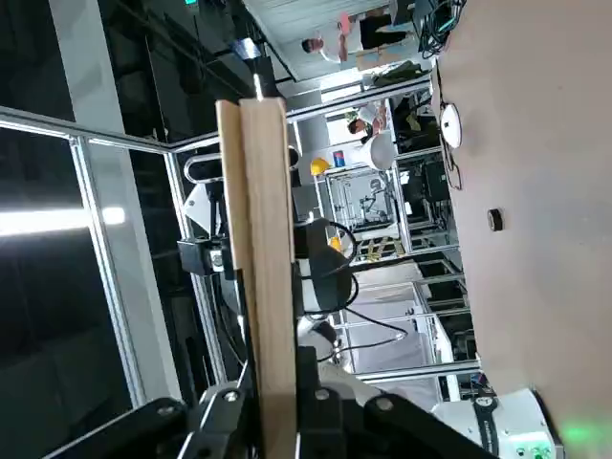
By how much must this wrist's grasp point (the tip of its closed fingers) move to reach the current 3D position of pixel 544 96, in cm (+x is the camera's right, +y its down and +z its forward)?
(39.0, -27.2, 43.4)

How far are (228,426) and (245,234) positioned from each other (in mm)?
50

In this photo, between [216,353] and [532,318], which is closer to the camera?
[532,318]

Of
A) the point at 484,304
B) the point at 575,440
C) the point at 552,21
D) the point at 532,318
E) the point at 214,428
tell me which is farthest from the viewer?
the point at 484,304

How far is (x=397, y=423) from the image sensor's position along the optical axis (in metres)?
0.095

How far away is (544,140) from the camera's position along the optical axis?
61.5 centimetres

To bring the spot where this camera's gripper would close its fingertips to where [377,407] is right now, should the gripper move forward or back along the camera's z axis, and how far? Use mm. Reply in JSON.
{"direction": "back", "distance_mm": 53}

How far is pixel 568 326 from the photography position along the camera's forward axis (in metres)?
0.651

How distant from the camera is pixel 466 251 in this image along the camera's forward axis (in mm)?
1380

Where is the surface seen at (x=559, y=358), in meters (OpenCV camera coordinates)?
(0.491, 0.247, 0.713)

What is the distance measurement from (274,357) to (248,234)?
0.039 metres

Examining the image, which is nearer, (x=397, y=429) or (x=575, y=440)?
(x=397, y=429)

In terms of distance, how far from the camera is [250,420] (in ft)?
0.363

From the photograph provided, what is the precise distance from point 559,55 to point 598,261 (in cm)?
29.9

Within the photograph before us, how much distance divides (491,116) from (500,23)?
0.201 metres

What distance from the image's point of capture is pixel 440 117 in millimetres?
1304

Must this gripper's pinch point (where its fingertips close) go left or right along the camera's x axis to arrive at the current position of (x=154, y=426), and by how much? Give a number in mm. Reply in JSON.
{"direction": "left", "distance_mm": 31}

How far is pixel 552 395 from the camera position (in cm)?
78.8

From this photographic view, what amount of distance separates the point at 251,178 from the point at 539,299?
835 millimetres

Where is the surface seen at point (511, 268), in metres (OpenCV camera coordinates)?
(0.502, 0.091, 0.907)

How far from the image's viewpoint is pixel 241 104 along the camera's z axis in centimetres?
10.0

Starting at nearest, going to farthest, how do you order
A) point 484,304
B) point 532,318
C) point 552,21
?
1. point 552,21
2. point 532,318
3. point 484,304

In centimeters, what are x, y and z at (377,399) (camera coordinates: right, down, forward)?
(2.0, 4.9, 10.8)

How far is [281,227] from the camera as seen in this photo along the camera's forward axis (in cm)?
10.6

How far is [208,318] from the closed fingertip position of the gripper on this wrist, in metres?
1.690

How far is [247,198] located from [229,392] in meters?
0.058
